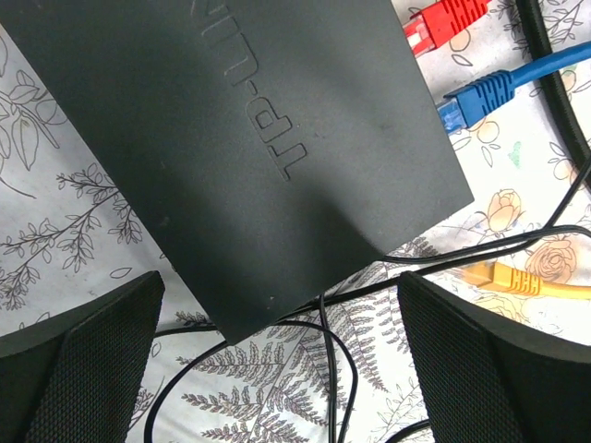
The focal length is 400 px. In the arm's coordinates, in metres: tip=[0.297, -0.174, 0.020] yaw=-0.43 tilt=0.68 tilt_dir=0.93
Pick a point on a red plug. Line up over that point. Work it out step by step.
Red plug: at (441, 20)
Where the gripper would land: (281, 275)
Offset right in the picture ≈ 0.052 m
Offset up in the picture ≈ 0.089 m
Picture right, in the arm's axes = (cos(yaw), sin(yaw)) = (cos(-0.43), sin(-0.43)) = (0.909, -0.417)
Picture up, in the arm's axes = (-sin(yaw), cos(yaw)) = (0.417, 0.909)
Move = offset right · picture right + offset up · picture up = 0.052 · (0.909, -0.417) + 0.089 · (0.417, 0.909) = (0.084, 0.059) m
Target = tip + move = (0.297, -0.174) + (0.084, 0.059) = (0.381, -0.115) m
Length of the move = √(0.084² + 0.059²) = 0.103 m
Lined up already (within 0.02 m)? 0.103 ≥ 0.02, so no
